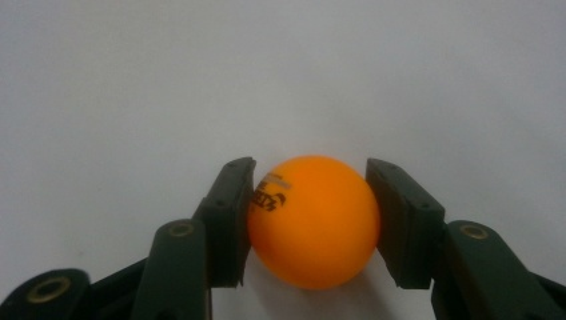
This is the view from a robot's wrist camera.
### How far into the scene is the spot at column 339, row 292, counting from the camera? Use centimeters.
approximately 11.0 centimeters

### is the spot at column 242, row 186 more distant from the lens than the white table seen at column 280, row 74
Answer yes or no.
no

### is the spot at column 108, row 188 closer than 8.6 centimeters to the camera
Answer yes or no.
no

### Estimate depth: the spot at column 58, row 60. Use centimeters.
approximately 15.3 centimeters

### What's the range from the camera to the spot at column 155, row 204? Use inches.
approximately 4.9 inches

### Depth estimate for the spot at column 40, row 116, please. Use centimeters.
approximately 14.1 centimeters

